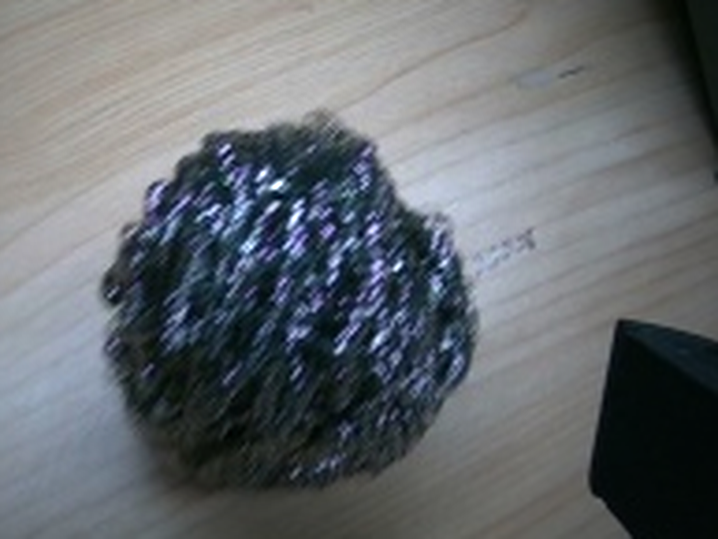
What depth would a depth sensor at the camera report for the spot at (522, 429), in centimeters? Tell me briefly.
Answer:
Looks like 16.4 centimetres.
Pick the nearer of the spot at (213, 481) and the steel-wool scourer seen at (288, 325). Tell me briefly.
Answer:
The nearer one is the steel-wool scourer seen at (288, 325).
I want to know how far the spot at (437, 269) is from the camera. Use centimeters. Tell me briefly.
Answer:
Depth: 12.6 centimetres.
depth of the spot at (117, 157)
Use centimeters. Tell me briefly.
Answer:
It's roughly 18.0 centimetres from the lens.
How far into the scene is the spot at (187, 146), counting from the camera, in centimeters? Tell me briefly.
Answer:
Looks like 18.5 centimetres.
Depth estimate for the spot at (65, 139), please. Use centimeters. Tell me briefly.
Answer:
The camera is 18.0 centimetres from the spot at (65, 139).
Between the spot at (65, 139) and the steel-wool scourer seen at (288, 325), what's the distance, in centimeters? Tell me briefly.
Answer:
~9.6 centimetres
